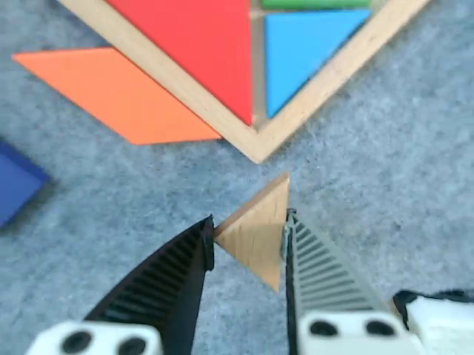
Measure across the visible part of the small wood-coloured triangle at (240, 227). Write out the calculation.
Physical size ≈ 2.4 cm
Endpoints: (218, 225), (282, 231)
Size in pixels = √((282 − 218)² + (231 − 225)²) = 64 px
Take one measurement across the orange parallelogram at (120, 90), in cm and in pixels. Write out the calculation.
Physical size ≈ 2.4 cm
Endpoints: (100, 120), (137, 67)
Size in pixels = √((137 − 100)² + (120 − 67)²) = 65 px
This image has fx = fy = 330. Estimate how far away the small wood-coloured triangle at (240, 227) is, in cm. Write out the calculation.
Distance = focal length × physical size / size in pixels = 330 × 2.4 / 64 = 12.4 cm
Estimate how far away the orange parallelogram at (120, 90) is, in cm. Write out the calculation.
Distance = focal length × physical size / size in pixels = 330 × 2.4 / 65 = 12.2 cm
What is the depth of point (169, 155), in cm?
13.8
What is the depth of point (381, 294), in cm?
17.6
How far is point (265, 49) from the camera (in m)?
0.11
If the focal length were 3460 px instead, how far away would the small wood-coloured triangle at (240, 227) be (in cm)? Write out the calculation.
Distance = focal length × physical size / size in pixels = 3460 × 2.4 / 64 = 129.8 cm
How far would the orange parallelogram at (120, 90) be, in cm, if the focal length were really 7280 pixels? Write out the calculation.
Distance = focal length × physical size / size in pixels = 7280 × 2.4 / 65 = 268.8 cm
